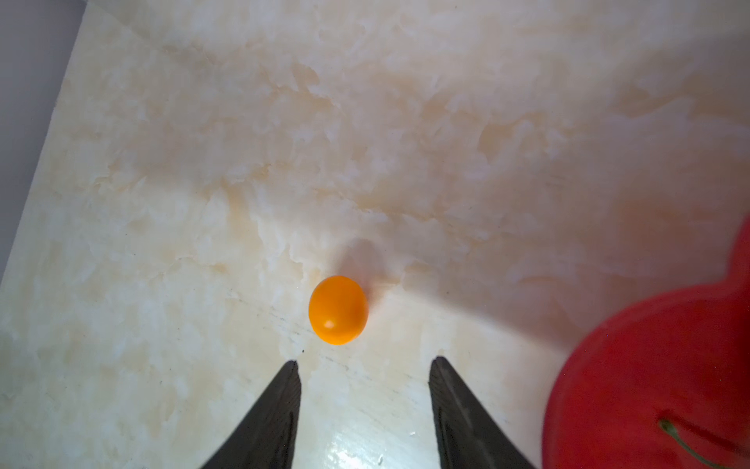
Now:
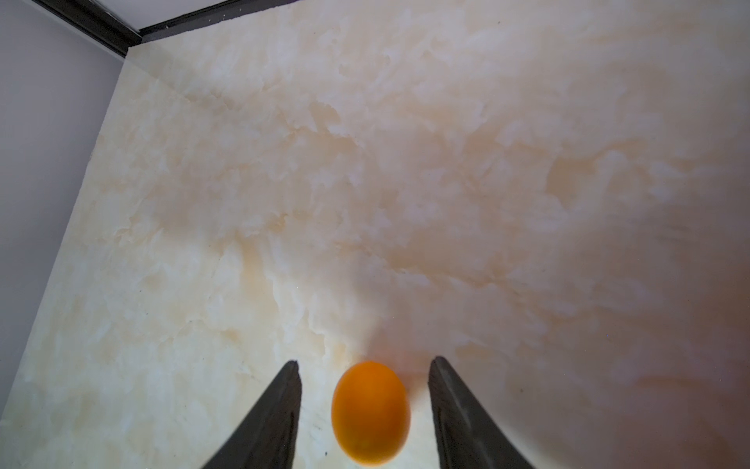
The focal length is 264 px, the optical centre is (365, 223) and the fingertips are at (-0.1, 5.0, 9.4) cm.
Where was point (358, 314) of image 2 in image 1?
[331, 246]
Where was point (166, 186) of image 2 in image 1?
[147, 135]
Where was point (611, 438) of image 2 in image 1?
[500, 317]
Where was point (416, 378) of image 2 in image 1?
[374, 290]
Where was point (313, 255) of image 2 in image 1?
[294, 199]
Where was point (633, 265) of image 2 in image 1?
[528, 203]
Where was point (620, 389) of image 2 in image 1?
[510, 286]
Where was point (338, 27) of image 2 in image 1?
out of view
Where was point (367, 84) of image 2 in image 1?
[344, 50]
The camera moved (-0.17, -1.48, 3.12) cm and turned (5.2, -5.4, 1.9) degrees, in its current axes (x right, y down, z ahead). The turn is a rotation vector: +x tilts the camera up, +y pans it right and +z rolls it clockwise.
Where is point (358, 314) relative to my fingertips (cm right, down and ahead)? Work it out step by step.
Same point in image 1: (331, 246)
Lens distortion: small, but non-square pixels can throw off triangulation
Depth by eye: about 13.5 cm
Right of the camera: about -0.3 cm
Down from the camera: about 4.4 cm
Offset = (right, down, depth) - fingertips = (-0.3, 4.4, 13.5) - (-0.1, 5.0, 9.4) = (-0.2, -0.6, 4.1) cm
Between the fingers? no
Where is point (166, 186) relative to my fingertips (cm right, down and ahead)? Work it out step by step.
Same point in image 1: (147, 135)
Lens distortion: small
Corrected for the turn = (147, 135) rotated by (-5.2, 5.4, -1.9) degrees = (188, 172)
Disparity in x = 188 - 166 = 22 px
Pixels from centre = 188 - 365 = -177 px
Depth = (focal length * move right - pixels from centre * move ahead) / disparity = (264 * (-0.17) - (-177) * 3.12) / 22 = (-44.88 - (-552.24)) / 22 = 507.36 / 22 = 23.1 cm
Right of the camera: about -17.4 cm
Down from the camera: about -3.0 cm
Offset = (right, down, depth) - fingertips = (-17.4, -3.0, 23.1) - (-0.1, 5.0, 9.4) = (-17.3, -8.0, 13.7) cm
Between the fingers? no
